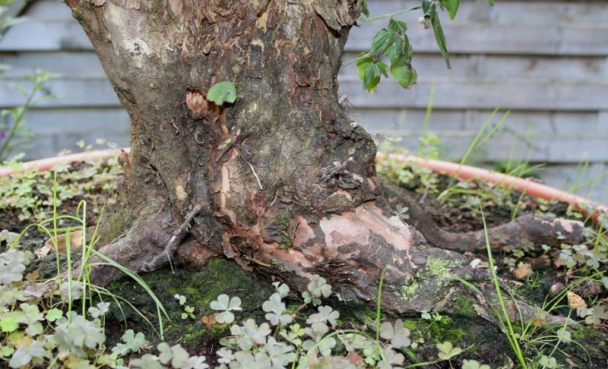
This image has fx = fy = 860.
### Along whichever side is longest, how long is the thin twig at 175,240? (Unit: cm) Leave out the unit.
4.2

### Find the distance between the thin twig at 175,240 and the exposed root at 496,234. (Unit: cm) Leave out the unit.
19.4

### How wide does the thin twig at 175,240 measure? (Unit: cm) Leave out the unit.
0.5

